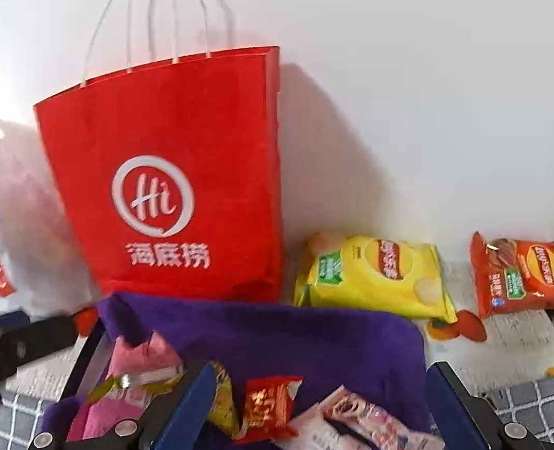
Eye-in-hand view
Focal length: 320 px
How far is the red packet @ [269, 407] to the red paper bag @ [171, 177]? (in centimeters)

Somewhere around 21.0 centimeters.

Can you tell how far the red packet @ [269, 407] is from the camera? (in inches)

9.1 inches.

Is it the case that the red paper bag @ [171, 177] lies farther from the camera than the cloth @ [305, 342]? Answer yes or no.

No.

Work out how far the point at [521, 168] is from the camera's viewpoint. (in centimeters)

The depth is 32.9 centimeters.

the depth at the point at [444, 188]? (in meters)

0.364 meters or so.

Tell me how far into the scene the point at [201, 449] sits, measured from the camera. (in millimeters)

Depth: 219 millimeters.

